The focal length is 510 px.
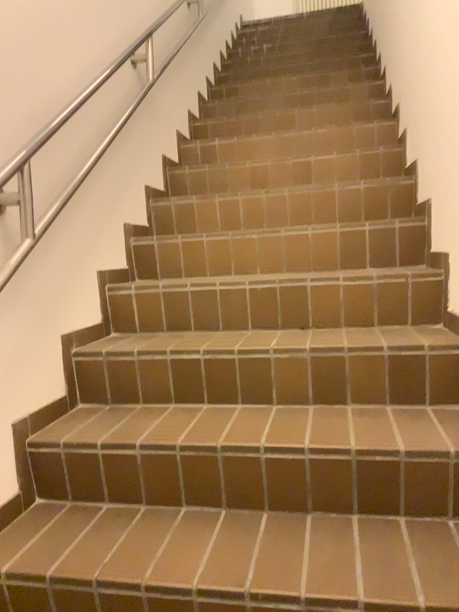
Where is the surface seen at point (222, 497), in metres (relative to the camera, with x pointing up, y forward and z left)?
(-0.50, 1.28, 0.02)

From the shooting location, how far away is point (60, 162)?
1619mm

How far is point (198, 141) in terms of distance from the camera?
296 cm

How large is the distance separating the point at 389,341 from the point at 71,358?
0.98 metres

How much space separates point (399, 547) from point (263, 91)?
3157 millimetres

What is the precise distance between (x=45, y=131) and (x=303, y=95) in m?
2.26

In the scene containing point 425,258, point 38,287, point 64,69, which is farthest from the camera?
point 425,258

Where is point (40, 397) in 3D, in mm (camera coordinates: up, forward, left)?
(-278, 1454, 536)

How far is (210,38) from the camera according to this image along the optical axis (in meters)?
3.83

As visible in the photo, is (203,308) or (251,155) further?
(251,155)

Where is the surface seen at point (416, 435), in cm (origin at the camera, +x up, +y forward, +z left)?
(-34, 127, -47)

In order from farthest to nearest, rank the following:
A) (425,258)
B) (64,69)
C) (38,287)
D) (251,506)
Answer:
(425,258), (64,69), (38,287), (251,506)

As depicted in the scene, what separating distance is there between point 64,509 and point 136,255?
3.47 ft

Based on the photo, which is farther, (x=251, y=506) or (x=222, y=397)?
(x=222, y=397)

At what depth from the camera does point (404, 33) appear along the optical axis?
218cm

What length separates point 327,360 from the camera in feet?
4.85

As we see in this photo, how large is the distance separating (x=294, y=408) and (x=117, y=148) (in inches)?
50.4

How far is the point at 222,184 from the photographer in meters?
2.50

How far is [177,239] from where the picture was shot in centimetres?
211

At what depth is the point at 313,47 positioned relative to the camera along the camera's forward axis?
13.7 feet

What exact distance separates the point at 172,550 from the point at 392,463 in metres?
0.53

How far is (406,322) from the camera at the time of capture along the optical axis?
166cm

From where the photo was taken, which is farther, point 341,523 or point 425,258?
point 425,258
